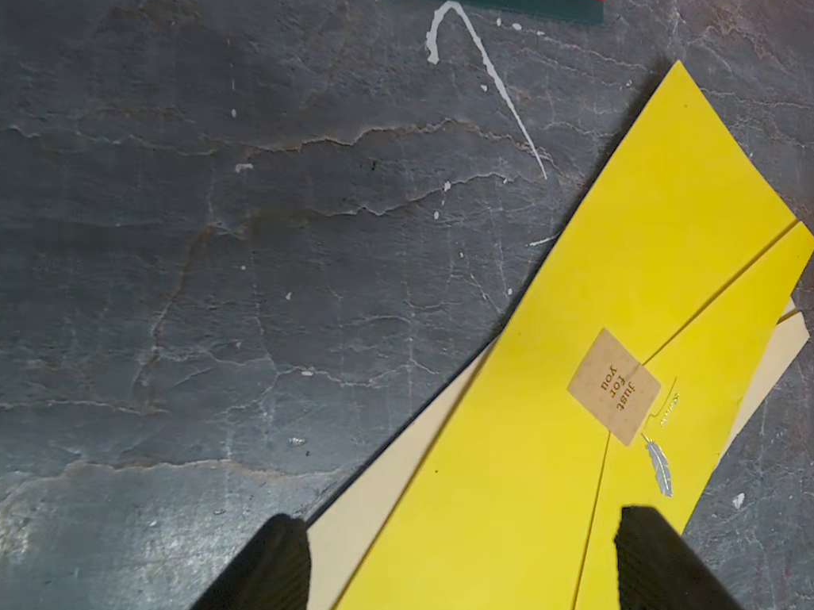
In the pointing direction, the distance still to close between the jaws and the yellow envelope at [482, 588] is 51 mm.
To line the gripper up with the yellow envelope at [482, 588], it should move 7 mm right and 92 mm down.
